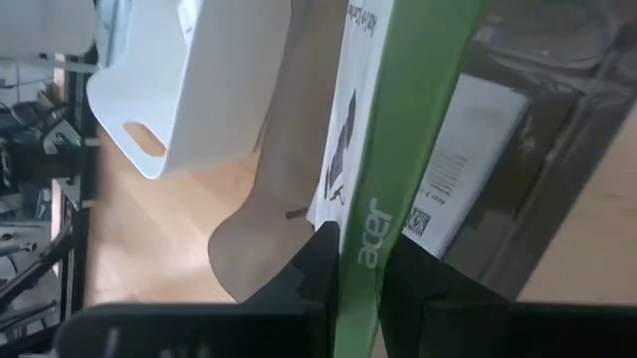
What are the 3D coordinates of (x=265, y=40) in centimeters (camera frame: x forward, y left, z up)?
(21.9, 3.5, 9.5)

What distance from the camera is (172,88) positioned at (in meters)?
0.31

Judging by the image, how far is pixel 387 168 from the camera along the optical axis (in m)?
0.07

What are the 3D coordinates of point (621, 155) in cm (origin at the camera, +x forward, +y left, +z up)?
(13.5, -12.8, 1.0)

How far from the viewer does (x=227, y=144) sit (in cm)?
24.7

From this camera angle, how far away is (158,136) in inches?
10.71

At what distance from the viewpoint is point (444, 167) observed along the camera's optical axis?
160 mm

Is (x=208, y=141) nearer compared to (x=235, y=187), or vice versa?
(x=208, y=141)

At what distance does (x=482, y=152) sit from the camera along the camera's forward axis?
5.87 inches

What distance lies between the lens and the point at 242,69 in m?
0.22

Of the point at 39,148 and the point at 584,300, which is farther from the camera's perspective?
the point at 39,148

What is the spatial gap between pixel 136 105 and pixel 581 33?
308mm

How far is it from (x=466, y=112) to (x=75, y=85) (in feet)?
1.66

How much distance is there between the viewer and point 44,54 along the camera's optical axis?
1.097ft

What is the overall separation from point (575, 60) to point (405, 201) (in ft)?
0.43

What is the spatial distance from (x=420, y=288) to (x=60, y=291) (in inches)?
29.82

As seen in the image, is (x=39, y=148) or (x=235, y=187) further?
(x=39, y=148)

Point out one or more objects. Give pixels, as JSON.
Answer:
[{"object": "white printed card", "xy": [343, 149]}]
